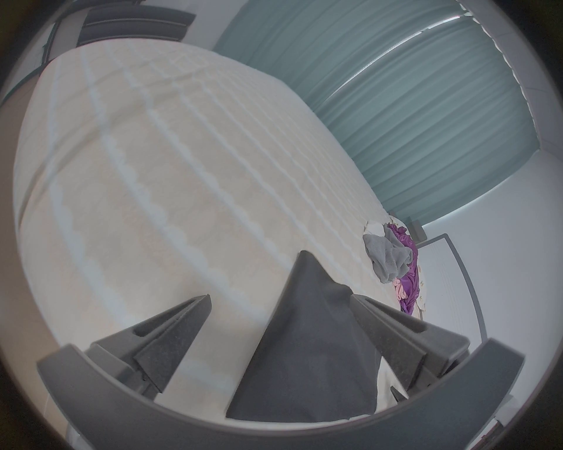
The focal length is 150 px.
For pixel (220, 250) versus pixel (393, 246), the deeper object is pixel (393, 246).
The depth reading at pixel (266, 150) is 28.8 cm.
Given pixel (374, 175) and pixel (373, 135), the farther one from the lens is pixel (374, 175).
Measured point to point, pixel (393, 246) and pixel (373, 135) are 124.0 cm apart.
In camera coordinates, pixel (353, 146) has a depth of 129.4 cm.
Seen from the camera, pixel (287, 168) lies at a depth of 31.1 cm.
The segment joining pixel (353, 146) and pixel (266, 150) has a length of 139.0 cm.
